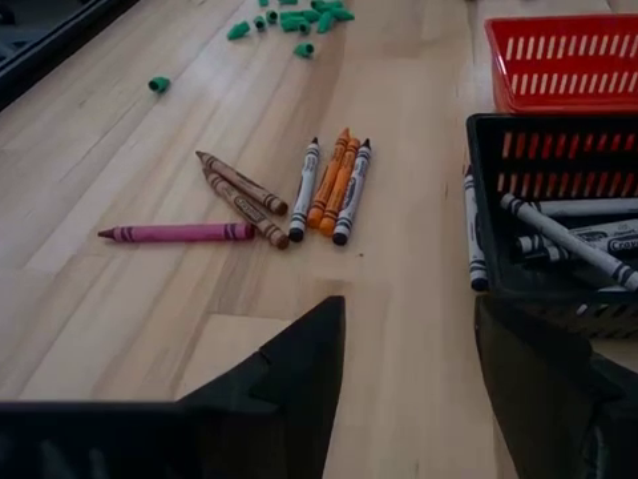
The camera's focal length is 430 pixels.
In this view, are the fingertips located to the right of the red plastic basket near 616,60?
a. No b. Yes

a

With the red plastic basket near 616,60 as the fixed target, is the black plastic basket near 616,159 moved down or up in the image?
a. up b. down

a

To line up with the black plastic basket near 616,159, should the gripper sidestep left or right?
a. right b. left

a

